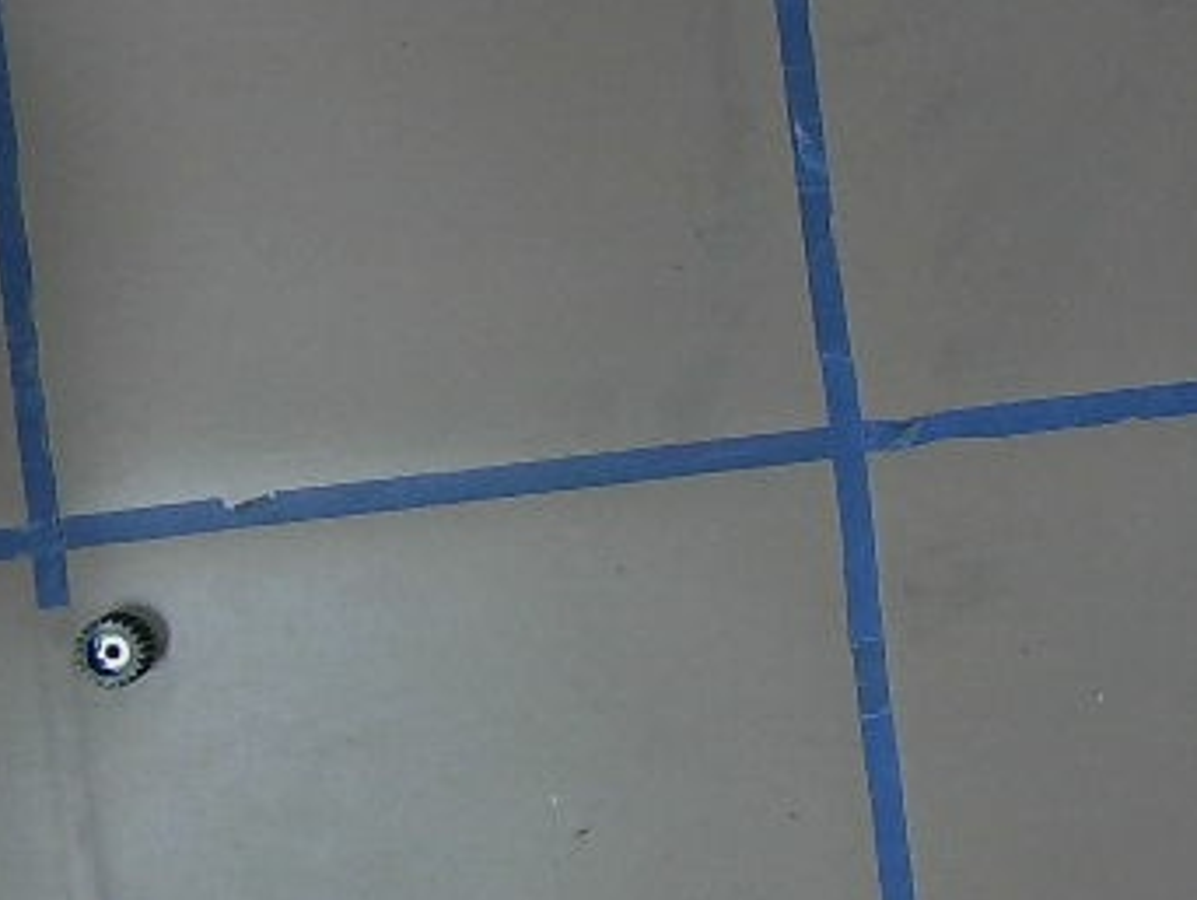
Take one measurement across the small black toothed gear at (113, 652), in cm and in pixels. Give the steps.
True span ≈ 2.6 cm
Edge pixels: (89, 677), (153, 613)
Span in pixels = √((153 - 89)² + (677 - 613)²) = 91 px
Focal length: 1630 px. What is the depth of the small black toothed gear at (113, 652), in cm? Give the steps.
Distance from the camera = focal length × true span / span in pixels = 1630 × 2.6 / 91 = 46.6 cm
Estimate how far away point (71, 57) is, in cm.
49.2
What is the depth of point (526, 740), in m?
0.50
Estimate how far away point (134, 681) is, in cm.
49.3
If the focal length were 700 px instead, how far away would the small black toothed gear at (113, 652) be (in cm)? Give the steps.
Distance from the camera = focal length × true span / span in pixels = 700 × 2.6 / 91 = 20.0 cm
